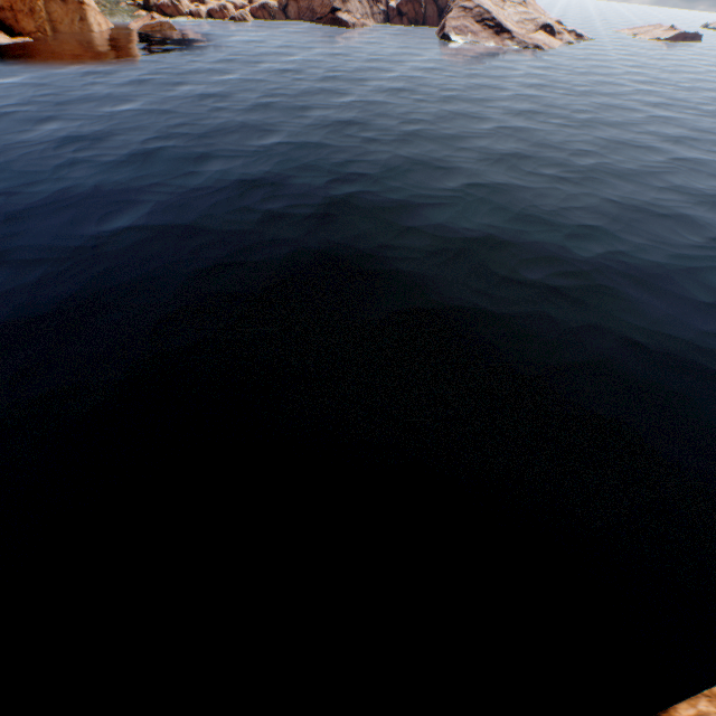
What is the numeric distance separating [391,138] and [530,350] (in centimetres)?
3311

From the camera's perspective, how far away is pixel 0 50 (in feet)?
189

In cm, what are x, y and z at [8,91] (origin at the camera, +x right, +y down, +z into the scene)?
(-4285, -3270, 4388)

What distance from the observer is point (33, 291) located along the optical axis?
19875 mm

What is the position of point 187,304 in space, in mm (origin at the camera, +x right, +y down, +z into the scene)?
(-9472, -2950, 19875)

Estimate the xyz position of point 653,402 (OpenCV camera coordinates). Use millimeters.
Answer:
(14245, 2127, 17234)

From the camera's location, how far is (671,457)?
50.1 feet

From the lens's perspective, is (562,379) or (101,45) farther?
(101,45)

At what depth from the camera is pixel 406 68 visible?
67.5m

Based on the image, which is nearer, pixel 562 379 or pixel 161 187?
pixel 562 379

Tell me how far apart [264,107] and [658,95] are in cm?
7040

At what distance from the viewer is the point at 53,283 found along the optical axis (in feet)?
67.0

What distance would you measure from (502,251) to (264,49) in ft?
253

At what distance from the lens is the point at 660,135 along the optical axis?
1869 inches

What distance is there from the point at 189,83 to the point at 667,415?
219 feet

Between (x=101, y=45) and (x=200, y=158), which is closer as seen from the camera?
(x=200, y=158)

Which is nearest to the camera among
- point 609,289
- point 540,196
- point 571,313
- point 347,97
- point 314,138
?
point 571,313

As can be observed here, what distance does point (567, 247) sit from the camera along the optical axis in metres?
26.5

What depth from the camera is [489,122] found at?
47.0 m

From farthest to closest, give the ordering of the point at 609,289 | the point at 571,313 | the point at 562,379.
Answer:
1. the point at 609,289
2. the point at 571,313
3. the point at 562,379

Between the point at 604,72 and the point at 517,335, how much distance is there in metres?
95.0

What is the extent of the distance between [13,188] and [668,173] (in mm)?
60864

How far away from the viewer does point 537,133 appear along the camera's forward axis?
44.9 m
